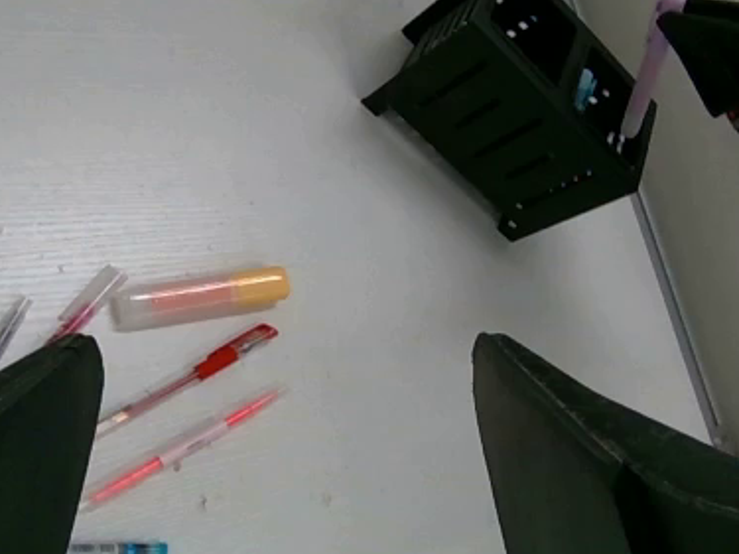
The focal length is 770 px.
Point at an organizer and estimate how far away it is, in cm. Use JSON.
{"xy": [517, 95], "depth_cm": 56.2}
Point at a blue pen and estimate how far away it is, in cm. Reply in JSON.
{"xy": [117, 551], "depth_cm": 42.0}
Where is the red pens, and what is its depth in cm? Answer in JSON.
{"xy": [184, 383], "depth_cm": 47.2}
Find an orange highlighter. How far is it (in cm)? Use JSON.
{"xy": [200, 296], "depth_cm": 48.3}
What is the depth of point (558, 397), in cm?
10.5
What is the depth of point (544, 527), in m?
0.105
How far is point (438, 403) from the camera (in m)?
0.587
